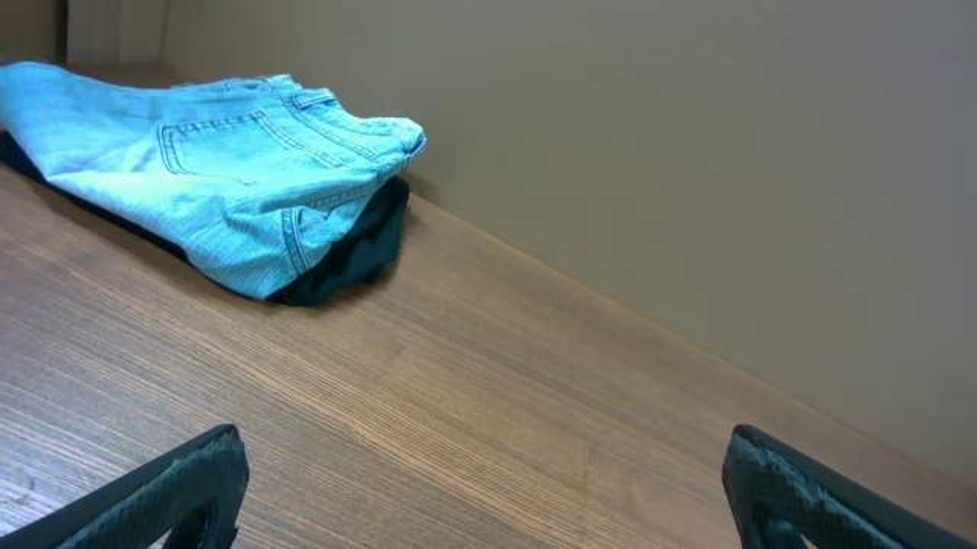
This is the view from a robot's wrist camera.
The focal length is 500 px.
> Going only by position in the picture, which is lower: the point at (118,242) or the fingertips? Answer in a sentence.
In the picture, the fingertips appear lower than the point at (118,242).
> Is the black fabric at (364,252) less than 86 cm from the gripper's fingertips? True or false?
true
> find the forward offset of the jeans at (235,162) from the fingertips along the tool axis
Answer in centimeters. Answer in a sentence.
Depth-wise, along the approach, the jeans lie in front of the fingers by 36.7 cm.
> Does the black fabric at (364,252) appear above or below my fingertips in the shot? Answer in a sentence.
The black fabric at (364,252) appears above the fingertips in the shot.
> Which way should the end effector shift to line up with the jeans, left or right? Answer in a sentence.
To bring the tool in line with the jeans, nudge it left.
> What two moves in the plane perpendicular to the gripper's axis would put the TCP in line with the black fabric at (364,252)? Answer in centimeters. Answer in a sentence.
To center the black fabric at (364,252) on the tool axis, the gripper moves 10.7 cm left and 9.6 cm down.
